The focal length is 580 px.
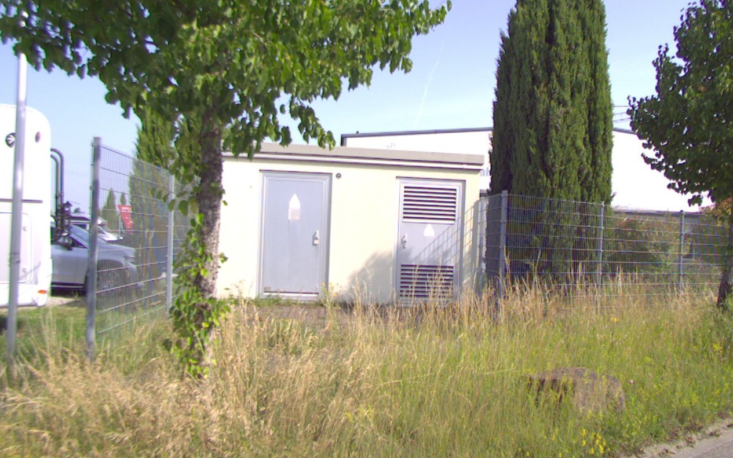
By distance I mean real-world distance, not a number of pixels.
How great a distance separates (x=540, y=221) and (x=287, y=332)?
559cm

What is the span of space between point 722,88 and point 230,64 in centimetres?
651

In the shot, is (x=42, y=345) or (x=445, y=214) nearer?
(x=42, y=345)

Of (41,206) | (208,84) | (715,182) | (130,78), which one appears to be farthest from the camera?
(715,182)

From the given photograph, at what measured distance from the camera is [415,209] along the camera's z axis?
10595 millimetres

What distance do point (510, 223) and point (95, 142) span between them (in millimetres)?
7718

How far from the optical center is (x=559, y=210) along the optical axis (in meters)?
10.1

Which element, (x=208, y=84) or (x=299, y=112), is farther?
(x=299, y=112)

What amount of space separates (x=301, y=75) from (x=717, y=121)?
6.18 meters

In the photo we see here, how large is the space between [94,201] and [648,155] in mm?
7267

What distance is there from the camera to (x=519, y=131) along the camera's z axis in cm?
1101

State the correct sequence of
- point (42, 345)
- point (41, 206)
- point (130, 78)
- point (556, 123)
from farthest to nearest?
point (556, 123) > point (41, 206) > point (42, 345) > point (130, 78)

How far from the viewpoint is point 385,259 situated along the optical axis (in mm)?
10348

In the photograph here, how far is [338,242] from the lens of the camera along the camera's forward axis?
404 inches

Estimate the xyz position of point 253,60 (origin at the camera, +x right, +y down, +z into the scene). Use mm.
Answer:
(-464, -669, 2409)

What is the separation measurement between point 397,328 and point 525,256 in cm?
363

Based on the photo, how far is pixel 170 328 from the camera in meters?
7.59

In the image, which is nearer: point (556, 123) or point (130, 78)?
point (130, 78)

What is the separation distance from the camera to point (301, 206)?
1028cm

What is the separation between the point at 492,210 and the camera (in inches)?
380

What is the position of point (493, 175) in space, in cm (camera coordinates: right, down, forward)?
(276, -111, 1234)

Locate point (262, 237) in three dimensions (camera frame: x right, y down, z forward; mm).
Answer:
(-1834, 141, 10214)

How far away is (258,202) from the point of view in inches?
401
